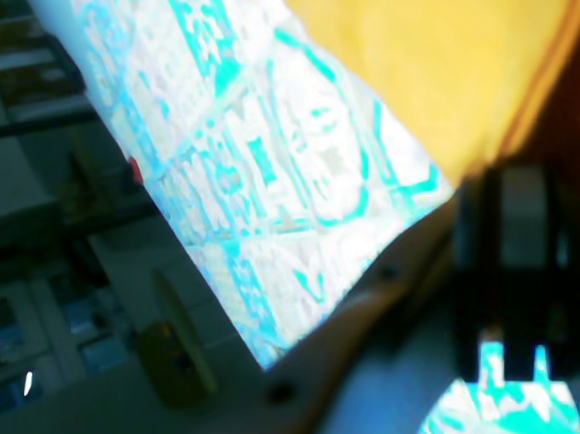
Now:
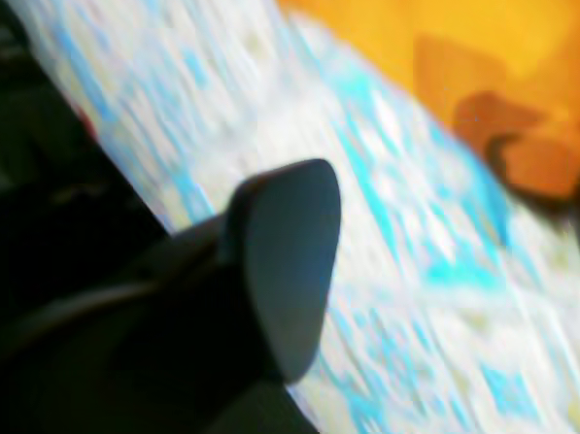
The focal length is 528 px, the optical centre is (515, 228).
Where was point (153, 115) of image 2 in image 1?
[208, 183]
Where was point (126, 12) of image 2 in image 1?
[192, 90]
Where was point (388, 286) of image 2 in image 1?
[458, 416]
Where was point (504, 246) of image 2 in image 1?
out of view
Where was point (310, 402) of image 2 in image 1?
out of view
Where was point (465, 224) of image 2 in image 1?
[568, 396]
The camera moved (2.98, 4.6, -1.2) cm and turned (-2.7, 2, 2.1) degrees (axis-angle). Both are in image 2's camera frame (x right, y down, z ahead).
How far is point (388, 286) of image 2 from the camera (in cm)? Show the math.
In image 1: (458, 416)
Lens distortion: small
Corrected for the turn = (458, 416) rotated by (2.7, -2, -2.1) degrees = (447, 391)
Shift in y = 391 - 286 = 105 px
Pixels from centre = 391 - 228 = 163 px
Depth = (focal length × move down - pixels from centre × move ahead) / shift = (528 × 4.6 - 163 × (-1.2)) / 105 = (2428.8 - (-195.6)) / 105 = 2624.4 / 105 = 25.0 cm
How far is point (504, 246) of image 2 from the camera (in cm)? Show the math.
In image 1: out of view, so can't triangulate
Depth ≈ 17.0 cm
